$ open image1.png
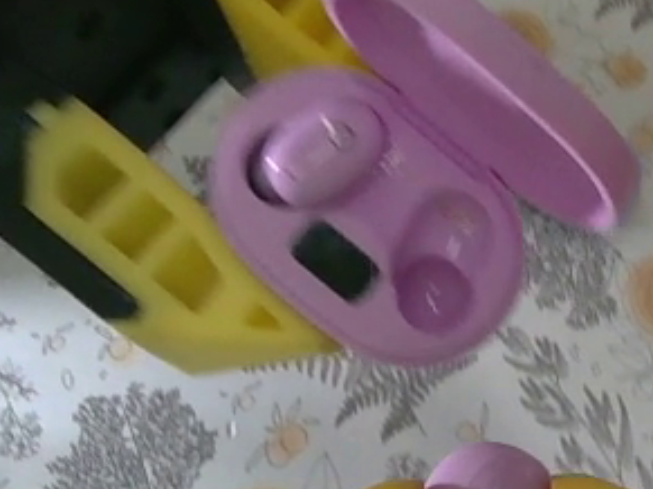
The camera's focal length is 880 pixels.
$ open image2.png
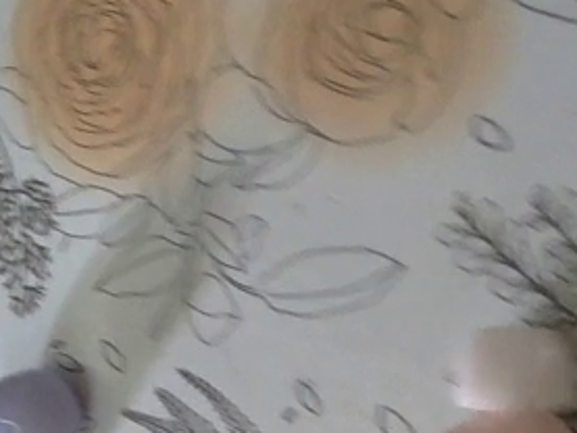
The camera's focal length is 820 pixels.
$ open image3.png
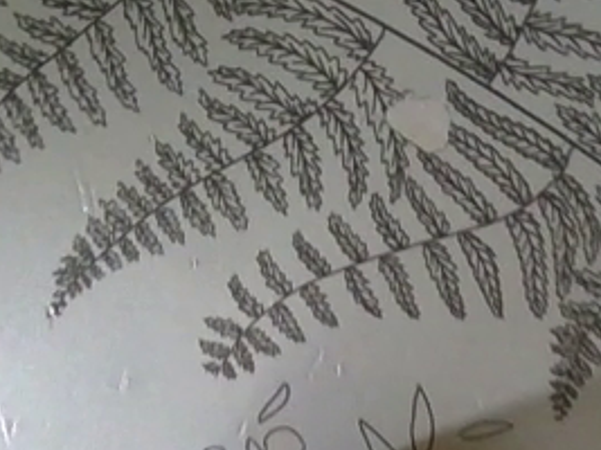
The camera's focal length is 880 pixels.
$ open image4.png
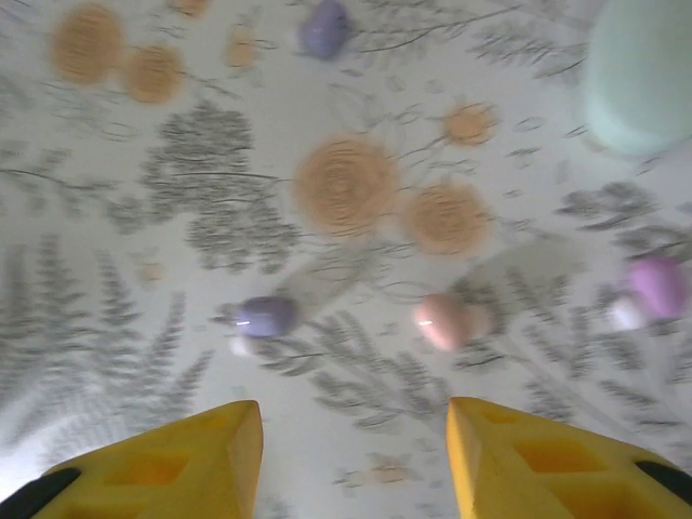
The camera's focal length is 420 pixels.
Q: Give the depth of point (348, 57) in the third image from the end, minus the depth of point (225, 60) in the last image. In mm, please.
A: -85
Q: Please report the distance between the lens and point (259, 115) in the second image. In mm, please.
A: 108
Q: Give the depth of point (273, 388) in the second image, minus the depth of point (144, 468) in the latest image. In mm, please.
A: 38
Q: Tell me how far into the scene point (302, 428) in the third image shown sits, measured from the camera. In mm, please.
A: 117
